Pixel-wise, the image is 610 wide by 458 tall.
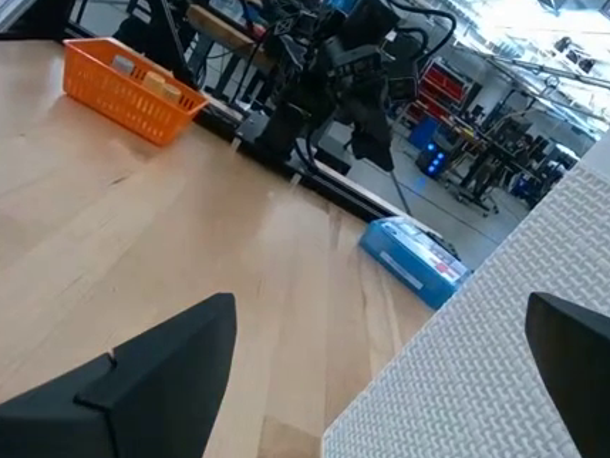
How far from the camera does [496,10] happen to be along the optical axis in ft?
14.480

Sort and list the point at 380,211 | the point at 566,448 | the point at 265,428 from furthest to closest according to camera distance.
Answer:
the point at 380,211, the point at 265,428, the point at 566,448

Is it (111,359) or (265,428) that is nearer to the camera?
(111,359)

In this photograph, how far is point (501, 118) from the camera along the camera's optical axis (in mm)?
4544

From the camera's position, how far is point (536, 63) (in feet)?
14.418

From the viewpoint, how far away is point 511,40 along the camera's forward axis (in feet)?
14.516

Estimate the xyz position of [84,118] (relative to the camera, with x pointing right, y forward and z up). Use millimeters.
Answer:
(-243, 532, 122)

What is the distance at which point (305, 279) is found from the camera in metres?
0.497

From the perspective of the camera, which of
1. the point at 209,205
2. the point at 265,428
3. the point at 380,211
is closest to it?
the point at 265,428

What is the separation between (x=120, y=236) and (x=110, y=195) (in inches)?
2.45

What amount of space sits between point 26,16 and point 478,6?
4.768 meters

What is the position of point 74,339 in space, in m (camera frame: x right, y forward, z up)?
(-0.135, 0.282, -0.065)

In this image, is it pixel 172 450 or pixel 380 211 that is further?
pixel 380 211

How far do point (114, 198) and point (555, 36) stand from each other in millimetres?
5018

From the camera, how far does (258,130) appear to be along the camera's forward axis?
0.779 m

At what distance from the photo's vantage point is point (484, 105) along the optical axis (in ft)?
15.049

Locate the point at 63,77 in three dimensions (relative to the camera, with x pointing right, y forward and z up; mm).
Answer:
(-274, 547, 172)

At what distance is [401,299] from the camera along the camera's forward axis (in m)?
0.590

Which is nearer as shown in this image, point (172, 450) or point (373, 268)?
point (172, 450)

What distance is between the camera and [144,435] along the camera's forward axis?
6.9 cm

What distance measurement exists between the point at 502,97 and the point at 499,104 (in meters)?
0.074

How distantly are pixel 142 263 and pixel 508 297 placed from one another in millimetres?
277

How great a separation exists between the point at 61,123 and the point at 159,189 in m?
0.123
